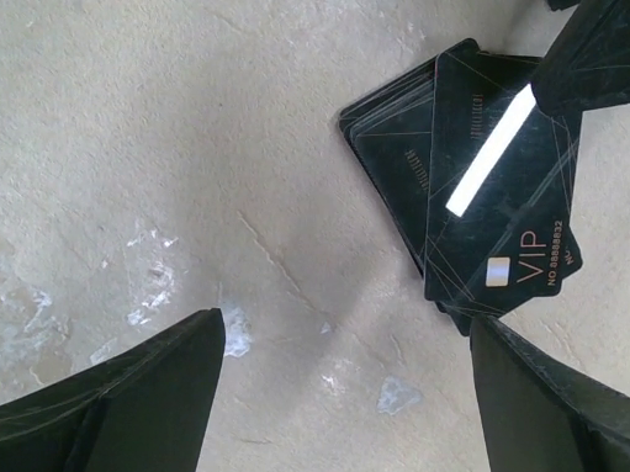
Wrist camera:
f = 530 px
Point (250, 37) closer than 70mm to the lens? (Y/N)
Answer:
N
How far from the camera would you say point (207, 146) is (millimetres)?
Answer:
181mm
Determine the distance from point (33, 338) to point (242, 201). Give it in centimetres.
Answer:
8.6cm
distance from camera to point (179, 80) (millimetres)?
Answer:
176mm
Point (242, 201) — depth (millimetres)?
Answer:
186mm
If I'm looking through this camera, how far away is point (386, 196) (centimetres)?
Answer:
17.8cm
